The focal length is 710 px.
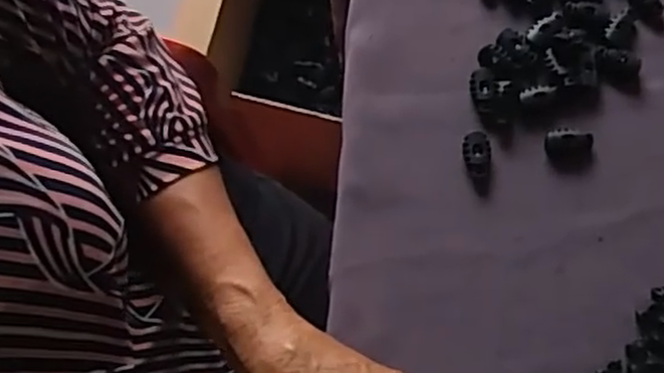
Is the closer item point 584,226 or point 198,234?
point 198,234

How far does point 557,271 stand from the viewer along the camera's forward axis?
0.412 metres

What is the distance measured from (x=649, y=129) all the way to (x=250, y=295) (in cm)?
27.0

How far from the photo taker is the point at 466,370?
40.6 cm

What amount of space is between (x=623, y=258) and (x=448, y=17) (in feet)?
0.619

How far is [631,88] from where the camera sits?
1.424 ft

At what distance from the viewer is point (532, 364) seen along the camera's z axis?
1.315 feet

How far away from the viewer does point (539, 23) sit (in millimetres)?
442

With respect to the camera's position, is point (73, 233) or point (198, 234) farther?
point (198, 234)

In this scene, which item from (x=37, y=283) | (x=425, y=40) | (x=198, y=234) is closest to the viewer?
(x=37, y=283)

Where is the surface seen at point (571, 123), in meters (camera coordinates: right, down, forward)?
(0.148, -0.039, 0.428)

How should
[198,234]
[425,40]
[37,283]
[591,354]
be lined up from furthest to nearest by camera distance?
[425,40]
[591,354]
[198,234]
[37,283]

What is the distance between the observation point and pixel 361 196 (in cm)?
43.1

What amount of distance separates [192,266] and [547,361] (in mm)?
210

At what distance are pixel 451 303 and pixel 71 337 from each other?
21.4 cm

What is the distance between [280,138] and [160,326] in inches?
18.14

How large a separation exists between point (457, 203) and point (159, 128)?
0.587 feet

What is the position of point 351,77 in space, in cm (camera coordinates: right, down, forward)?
(1.2, -6.9, 45.2)

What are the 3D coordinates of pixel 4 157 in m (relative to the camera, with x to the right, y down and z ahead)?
(-0.116, -0.010, 0.260)

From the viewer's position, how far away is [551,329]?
0.404 meters

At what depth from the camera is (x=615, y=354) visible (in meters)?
0.396

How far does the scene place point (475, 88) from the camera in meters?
0.436

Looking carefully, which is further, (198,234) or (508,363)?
(508,363)
